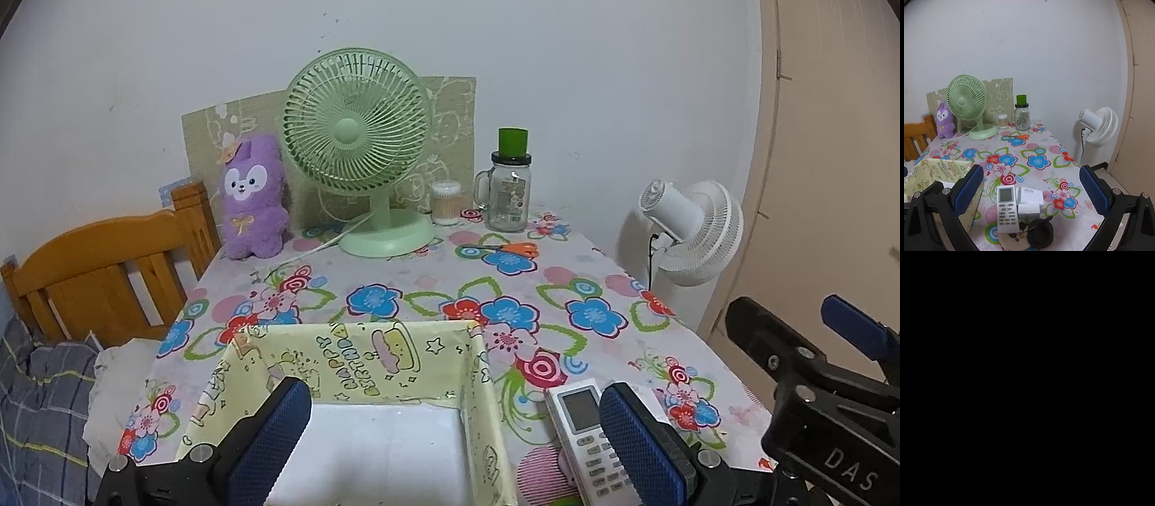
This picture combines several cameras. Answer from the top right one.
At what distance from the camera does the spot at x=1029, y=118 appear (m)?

0.633 m

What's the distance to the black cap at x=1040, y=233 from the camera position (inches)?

6.1 in

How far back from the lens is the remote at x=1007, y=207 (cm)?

20.5 cm

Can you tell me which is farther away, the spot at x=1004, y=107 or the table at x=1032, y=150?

the spot at x=1004, y=107

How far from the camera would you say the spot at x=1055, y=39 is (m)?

0.608 m

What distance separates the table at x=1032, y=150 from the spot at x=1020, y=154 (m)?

0.049 m

